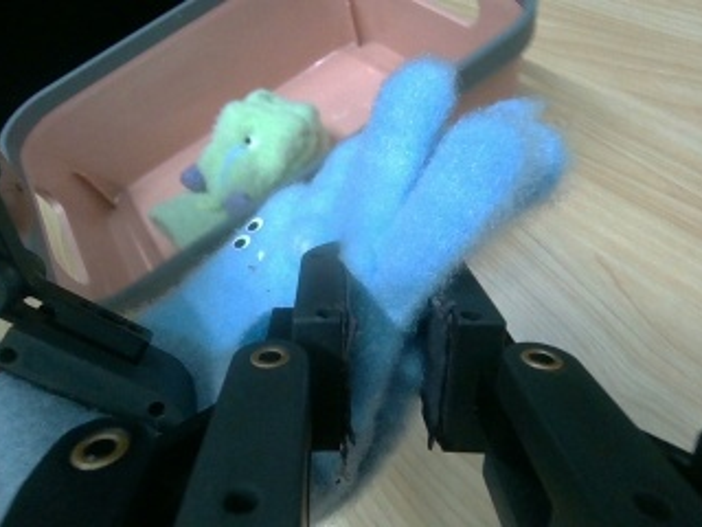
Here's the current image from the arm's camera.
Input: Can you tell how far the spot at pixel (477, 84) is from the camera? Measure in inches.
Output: 8.7in
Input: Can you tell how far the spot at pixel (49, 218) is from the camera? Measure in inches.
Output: 10.9in
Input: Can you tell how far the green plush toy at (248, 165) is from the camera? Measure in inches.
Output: 10.6in
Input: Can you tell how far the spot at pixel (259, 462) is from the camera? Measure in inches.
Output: 1.9in
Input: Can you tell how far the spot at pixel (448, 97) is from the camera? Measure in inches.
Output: 2.9in
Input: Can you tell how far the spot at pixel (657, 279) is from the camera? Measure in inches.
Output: 9.0in
